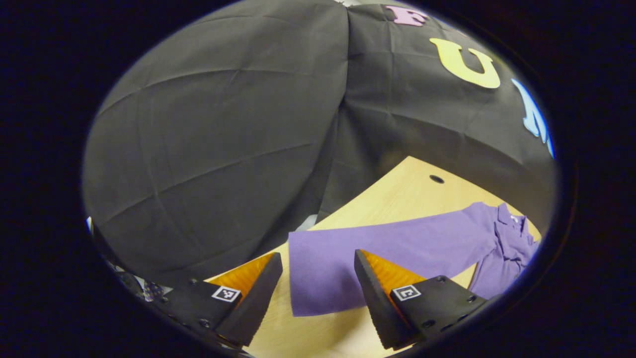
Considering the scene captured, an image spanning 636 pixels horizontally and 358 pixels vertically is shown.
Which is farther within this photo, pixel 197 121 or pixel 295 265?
pixel 197 121

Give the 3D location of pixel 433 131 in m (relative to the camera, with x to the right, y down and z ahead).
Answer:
(0.498, -0.248, 0.518)

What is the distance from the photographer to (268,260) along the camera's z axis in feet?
0.42

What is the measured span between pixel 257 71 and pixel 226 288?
0.67 metres

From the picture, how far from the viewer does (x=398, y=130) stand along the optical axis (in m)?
0.65

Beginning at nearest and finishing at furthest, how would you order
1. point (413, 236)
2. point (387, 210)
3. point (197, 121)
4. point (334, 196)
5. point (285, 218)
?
point (413, 236) < point (387, 210) < point (197, 121) < point (285, 218) < point (334, 196)

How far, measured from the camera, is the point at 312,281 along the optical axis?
0.16 meters

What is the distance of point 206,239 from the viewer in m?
0.50

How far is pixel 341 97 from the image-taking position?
78.7cm

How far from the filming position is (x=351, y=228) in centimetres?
24.6

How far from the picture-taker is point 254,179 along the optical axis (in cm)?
61.2

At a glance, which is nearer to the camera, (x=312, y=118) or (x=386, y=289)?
(x=386, y=289)

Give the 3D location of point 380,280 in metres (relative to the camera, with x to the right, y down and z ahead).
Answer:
(0.045, 0.080, 0.086)

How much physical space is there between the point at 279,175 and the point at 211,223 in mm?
390

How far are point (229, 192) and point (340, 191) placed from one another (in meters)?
0.69

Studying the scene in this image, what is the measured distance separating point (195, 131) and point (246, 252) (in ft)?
2.25

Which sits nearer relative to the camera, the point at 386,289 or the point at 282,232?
the point at 386,289

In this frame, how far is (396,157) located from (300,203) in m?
0.59

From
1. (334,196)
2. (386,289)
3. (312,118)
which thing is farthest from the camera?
(334,196)

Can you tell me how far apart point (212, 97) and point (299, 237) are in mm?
535

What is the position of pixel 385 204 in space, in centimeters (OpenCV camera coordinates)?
(14.4, 5.4, 31.4)

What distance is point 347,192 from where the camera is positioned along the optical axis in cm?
100.9

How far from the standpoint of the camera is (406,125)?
2.000ft
